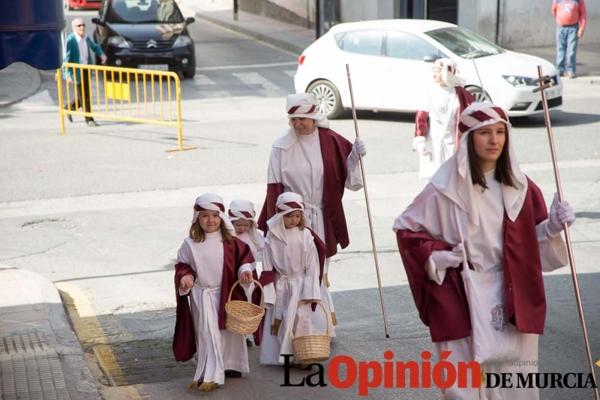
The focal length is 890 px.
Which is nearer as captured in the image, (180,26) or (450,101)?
(450,101)

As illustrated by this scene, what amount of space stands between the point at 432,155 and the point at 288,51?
19.1 meters

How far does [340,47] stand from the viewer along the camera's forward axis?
54.9 ft

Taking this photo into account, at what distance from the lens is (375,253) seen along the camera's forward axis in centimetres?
723

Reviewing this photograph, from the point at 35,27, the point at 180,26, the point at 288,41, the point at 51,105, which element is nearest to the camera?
the point at 35,27

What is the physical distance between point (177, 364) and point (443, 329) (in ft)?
8.83

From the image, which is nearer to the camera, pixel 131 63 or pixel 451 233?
pixel 451 233

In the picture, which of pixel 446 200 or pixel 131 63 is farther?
pixel 131 63

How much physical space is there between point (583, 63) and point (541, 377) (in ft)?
58.7

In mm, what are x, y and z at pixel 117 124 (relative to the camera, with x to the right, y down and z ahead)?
(-3486, -1443, 17000)

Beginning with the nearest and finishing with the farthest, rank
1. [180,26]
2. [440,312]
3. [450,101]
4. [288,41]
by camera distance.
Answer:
[440,312], [450,101], [180,26], [288,41]

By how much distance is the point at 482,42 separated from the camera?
16828 millimetres

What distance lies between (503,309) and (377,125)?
37.6 ft

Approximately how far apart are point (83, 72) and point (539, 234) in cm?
1278

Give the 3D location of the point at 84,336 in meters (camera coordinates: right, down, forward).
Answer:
(-1.77, 1.12, 7.35)

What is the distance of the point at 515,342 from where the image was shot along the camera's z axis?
4.83 meters

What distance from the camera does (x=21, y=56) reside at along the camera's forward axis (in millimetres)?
5832

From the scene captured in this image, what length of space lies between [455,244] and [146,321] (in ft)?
11.8

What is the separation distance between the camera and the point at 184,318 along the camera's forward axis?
20.5ft

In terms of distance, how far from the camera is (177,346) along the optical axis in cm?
625

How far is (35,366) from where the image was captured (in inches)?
248

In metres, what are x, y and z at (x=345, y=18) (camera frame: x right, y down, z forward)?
(1.54, -6.17, 30.22)

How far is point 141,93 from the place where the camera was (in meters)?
19.7
